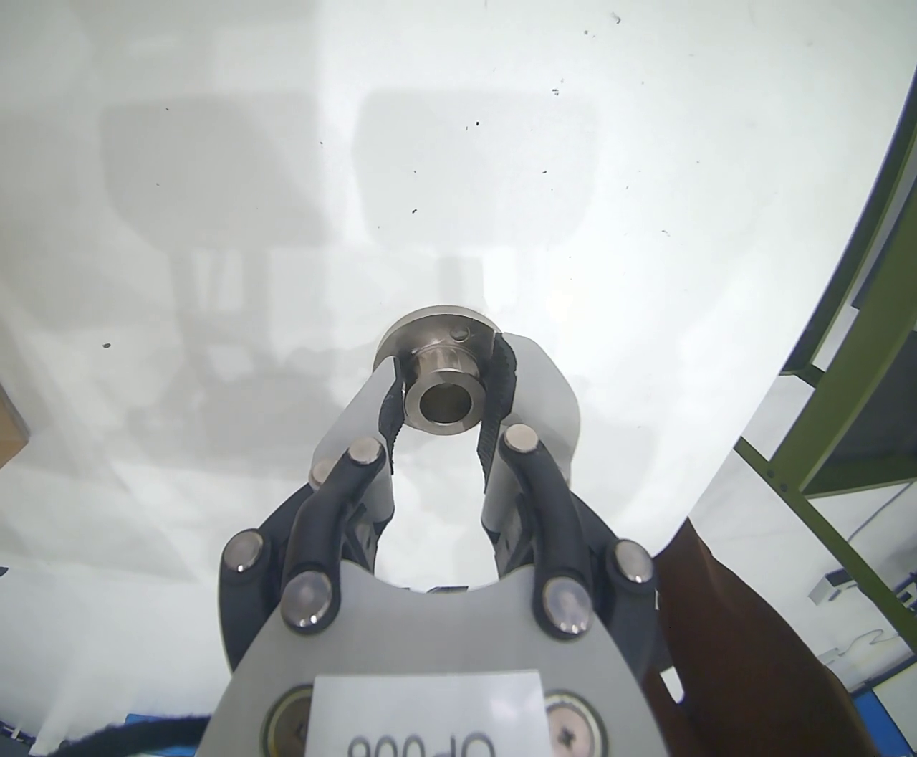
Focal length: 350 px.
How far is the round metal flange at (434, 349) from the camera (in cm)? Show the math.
Real span ≈ 4.4 cm
Endpoints: (420, 429), (443, 306)
Span in the image = √((443 - 420)² + (429 - 306)²) = 125 px
Depth = focal length × real span / span in the image = 350 × 4.4 / 125 = 12.3 cm
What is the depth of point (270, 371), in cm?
13.9
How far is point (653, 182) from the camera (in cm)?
10.3
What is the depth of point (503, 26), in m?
0.084
